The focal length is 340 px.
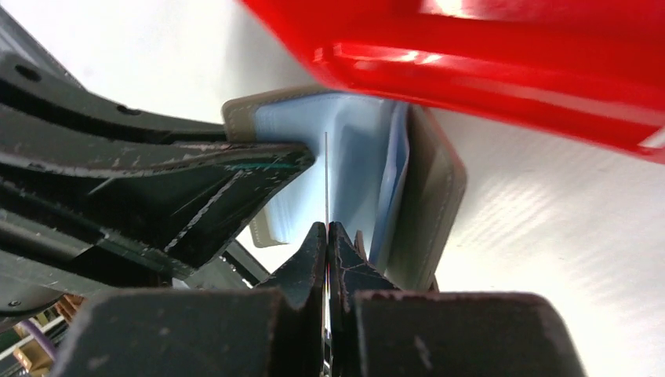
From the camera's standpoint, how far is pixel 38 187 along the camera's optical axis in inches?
4.21

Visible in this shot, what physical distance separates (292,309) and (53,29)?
0.413 meters

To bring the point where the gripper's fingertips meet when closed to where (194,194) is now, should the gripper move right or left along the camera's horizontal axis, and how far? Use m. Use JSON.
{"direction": "left", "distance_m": 0.058}

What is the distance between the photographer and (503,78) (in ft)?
0.292

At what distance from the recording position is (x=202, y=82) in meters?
0.228

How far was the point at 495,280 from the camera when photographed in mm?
169

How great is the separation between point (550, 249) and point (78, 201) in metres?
0.187

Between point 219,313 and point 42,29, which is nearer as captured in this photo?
point 219,313

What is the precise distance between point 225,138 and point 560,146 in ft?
0.448

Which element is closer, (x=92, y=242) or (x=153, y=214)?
(x=92, y=242)

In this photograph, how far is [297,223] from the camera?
19.6 cm

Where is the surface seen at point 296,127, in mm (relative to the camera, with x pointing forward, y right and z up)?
(156, -16, 28)

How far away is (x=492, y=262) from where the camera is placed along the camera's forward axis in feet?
0.540

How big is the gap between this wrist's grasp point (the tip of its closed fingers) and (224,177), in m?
0.051

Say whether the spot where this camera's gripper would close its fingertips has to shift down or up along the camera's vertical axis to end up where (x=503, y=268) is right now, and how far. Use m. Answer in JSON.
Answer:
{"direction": "down", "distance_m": 0.021}

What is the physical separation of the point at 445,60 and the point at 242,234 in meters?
0.236

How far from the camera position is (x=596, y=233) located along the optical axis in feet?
0.434

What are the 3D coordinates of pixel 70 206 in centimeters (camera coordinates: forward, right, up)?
(11.4, -8.8, -0.6)

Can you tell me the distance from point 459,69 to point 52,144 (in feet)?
0.416

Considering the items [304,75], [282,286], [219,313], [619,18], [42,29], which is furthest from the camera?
[42,29]

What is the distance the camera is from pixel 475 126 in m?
0.140

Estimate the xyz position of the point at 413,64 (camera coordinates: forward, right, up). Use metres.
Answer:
(0.101, 0.025, 0.037)

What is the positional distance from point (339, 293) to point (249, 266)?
25.2 centimetres

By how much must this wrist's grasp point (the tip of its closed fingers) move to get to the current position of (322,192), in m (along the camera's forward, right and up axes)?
(0.031, -0.003, 0.016)

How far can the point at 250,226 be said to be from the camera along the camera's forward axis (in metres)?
0.198

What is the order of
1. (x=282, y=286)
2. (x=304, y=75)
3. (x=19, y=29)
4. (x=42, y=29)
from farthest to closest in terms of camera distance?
(x=19, y=29) → (x=42, y=29) → (x=304, y=75) → (x=282, y=286)

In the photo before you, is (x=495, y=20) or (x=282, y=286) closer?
(x=282, y=286)
